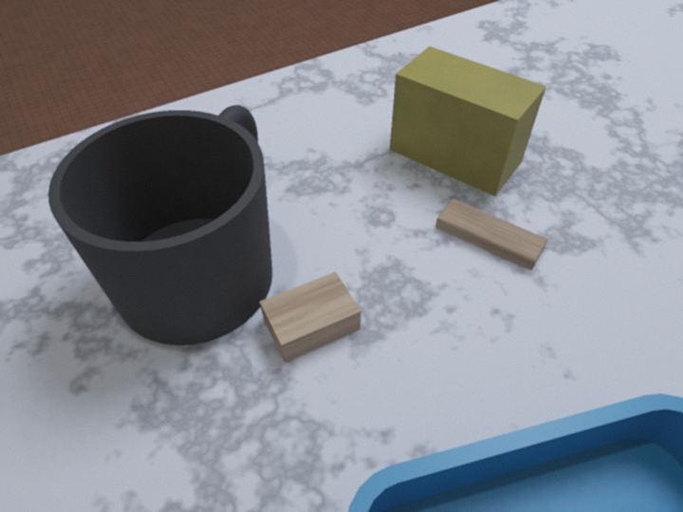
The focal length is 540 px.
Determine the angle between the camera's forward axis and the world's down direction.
40°.
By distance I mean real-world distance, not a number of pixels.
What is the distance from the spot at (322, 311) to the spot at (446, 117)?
14 cm.
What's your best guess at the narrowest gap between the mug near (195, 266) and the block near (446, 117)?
8 cm.
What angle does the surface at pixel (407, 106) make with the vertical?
0°.
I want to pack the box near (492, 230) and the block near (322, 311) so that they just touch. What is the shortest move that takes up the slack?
7 cm.
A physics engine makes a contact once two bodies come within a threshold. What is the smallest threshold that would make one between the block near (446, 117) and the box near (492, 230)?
2 cm.
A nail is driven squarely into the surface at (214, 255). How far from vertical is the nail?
87°.
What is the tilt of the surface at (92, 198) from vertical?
3°.
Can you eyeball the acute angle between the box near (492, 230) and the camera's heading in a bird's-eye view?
56°.
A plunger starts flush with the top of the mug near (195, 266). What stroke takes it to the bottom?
7 cm.
